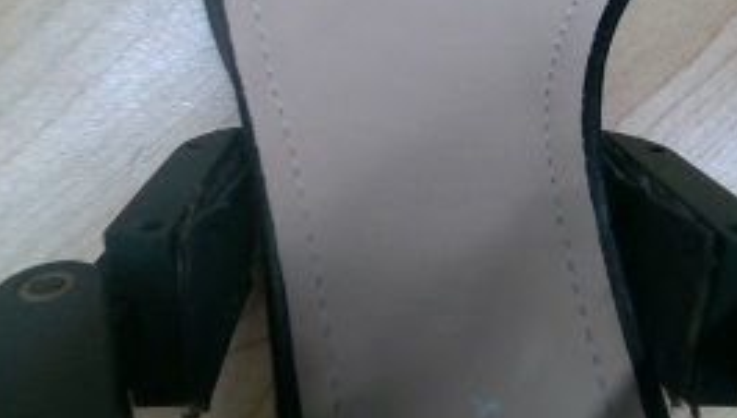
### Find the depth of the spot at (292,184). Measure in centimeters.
8 centimeters

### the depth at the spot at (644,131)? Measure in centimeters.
12 centimeters

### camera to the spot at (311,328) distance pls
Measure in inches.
3 inches

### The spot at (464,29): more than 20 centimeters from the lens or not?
no

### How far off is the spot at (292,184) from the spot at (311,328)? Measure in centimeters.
2 centimeters

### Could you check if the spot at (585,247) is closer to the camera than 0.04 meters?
no

